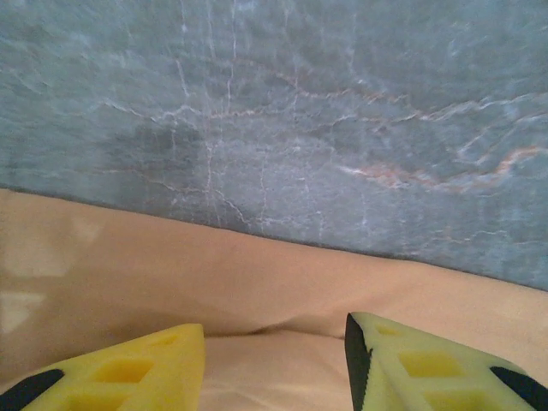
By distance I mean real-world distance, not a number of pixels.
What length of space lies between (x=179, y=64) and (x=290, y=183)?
0.062 m

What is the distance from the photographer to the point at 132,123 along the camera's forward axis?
0.119m

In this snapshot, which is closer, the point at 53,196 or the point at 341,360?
the point at 53,196

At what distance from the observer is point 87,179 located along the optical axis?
0.383 feet

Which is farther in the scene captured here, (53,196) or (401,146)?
(401,146)

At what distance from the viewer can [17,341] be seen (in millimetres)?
111

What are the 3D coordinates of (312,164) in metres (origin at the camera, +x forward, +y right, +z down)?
(0.142, 0.018, -0.017)

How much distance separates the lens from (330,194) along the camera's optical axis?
0.147 meters

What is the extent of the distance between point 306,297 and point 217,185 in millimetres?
63

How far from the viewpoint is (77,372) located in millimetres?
63

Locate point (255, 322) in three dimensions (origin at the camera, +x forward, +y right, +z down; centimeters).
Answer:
(14.3, -0.6, 4.9)

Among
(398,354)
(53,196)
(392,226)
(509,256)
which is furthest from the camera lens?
(509,256)

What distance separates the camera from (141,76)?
117mm

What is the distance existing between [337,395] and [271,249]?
0.271 ft

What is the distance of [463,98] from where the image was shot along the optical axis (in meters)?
0.162

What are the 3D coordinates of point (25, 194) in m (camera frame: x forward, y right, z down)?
(0.109, -0.080, -0.004)

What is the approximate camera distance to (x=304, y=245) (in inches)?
5.78

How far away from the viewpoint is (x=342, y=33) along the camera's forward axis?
138 mm

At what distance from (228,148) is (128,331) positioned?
7.8 cm

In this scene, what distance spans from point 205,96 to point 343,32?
0.064 m

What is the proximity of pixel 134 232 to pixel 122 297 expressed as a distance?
0.025 metres

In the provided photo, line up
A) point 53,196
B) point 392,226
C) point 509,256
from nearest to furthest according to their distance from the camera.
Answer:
1. point 53,196
2. point 392,226
3. point 509,256

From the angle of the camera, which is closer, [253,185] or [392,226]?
[253,185]
